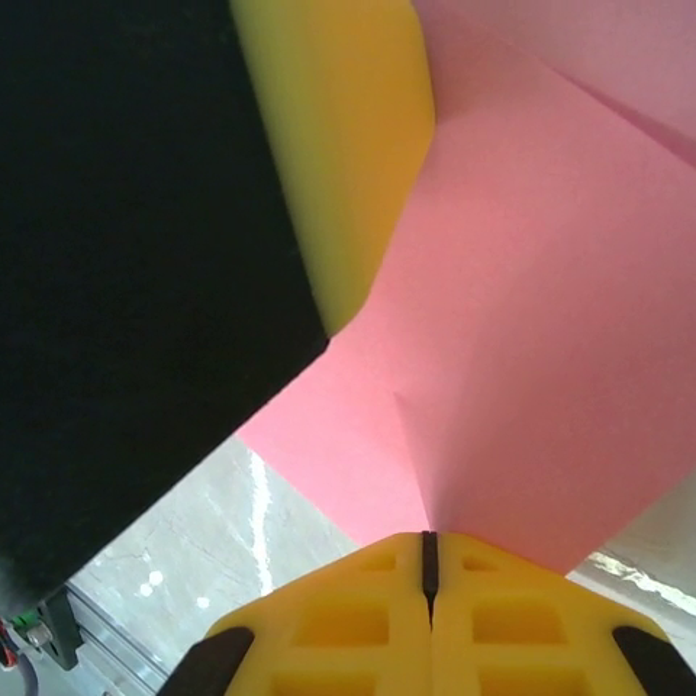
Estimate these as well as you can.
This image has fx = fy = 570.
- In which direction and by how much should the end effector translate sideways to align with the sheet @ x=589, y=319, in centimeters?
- right by 2.0cm
